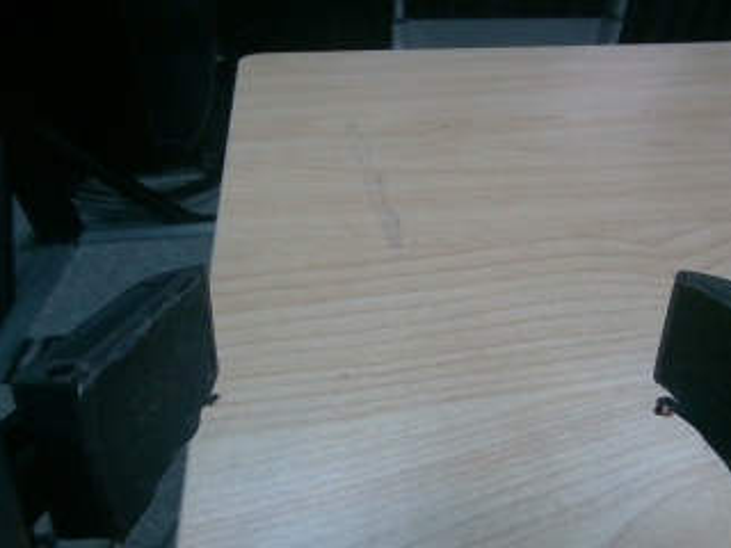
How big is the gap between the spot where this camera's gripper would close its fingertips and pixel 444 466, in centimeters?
5.7

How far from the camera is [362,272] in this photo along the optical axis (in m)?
0.211

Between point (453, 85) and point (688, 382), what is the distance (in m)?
0.374

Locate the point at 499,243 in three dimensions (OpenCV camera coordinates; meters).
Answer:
(0.062, -0.014, 0.228)

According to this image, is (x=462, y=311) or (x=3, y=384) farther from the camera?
(x=3, y=384)

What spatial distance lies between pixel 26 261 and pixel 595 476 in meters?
1.263

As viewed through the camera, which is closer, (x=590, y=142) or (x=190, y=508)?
(x=190, y=508)

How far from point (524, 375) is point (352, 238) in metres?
0.102

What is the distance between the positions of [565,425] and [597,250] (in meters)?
0.103

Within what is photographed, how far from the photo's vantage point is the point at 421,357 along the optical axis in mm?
173

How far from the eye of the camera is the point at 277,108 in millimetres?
364

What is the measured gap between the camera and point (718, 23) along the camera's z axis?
1462 millimetres

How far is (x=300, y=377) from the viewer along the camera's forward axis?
0.167 m

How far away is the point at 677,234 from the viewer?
23.2 cm

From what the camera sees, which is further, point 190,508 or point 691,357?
point 190,508

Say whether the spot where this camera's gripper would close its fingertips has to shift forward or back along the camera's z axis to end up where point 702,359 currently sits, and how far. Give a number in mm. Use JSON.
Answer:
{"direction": "back", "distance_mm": 32}

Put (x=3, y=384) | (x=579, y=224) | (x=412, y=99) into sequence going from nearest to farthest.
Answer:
1. (x=579, y=224)
2. (x=412, y=99)
3. (x=3, y=384)

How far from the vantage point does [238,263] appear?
0.712 ft

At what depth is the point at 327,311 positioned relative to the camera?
7.59 inches

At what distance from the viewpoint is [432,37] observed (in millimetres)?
1398

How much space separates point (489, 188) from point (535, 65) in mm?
268

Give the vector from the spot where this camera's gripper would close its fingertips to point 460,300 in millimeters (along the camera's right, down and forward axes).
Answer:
(22, 4, 85)

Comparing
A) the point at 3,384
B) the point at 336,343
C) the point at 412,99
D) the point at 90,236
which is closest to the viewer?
the point at 336,343

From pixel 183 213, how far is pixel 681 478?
1.221 meters

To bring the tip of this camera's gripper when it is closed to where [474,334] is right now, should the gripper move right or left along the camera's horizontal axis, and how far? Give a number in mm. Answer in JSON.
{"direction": "right", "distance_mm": 24}

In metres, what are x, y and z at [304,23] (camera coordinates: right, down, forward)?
(-0.157, -0.654, 1.294)

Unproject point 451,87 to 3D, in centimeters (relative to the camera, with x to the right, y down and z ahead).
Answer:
(7.2, -15.5, 40.8)
